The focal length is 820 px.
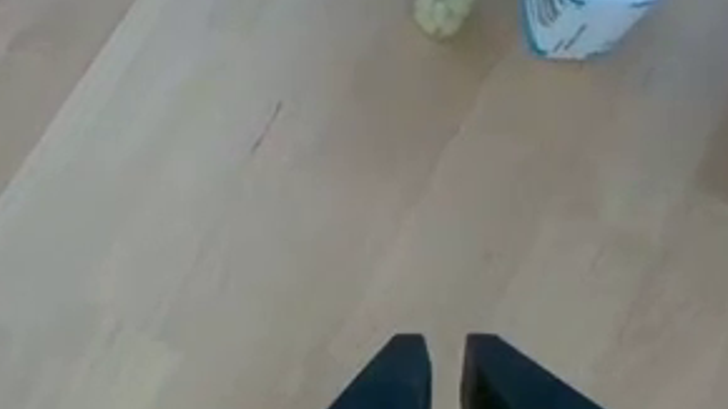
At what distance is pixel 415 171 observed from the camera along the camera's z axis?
0.327 meters

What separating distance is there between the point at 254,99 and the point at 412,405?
258mm

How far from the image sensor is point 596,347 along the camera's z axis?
1.042 feet

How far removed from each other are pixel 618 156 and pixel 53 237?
0.227 meters

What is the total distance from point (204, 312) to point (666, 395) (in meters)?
0.183

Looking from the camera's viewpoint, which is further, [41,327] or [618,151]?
[618,151]

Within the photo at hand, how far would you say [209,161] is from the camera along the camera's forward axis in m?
0.321

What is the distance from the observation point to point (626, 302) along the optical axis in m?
0.322

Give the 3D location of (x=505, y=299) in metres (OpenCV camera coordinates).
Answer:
(0.056, 0.038, 0.319)

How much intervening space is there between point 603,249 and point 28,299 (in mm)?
224

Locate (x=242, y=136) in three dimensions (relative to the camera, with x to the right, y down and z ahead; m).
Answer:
(-0.048, -0.027, 0.324)

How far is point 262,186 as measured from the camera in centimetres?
32.1

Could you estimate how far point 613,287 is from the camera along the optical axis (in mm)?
323

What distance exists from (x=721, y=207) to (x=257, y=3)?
20.8 cm

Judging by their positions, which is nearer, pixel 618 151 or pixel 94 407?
pixel 94 407

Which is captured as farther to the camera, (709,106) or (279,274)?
(709,106)

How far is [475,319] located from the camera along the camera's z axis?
316 mm

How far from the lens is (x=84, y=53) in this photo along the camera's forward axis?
1.069 feet

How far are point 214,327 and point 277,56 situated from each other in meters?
0.112

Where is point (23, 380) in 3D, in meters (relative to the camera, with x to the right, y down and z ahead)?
(-0.126, 0.065, 0.298)

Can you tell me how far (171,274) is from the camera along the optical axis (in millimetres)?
311
